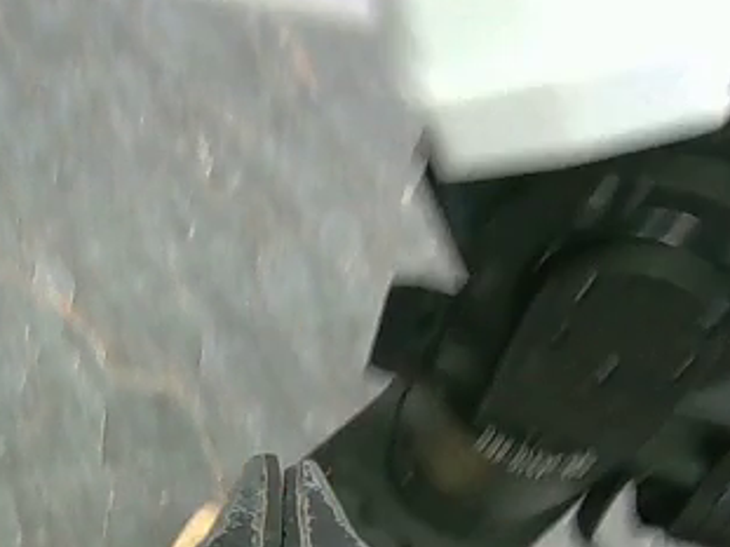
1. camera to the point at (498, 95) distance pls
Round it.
0.15 m
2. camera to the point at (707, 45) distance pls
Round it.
0.14 m
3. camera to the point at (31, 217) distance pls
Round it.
0.45 m
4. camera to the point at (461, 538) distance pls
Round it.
0.30 m
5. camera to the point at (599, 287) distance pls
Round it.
0.17 m
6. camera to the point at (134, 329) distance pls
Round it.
0.45 m
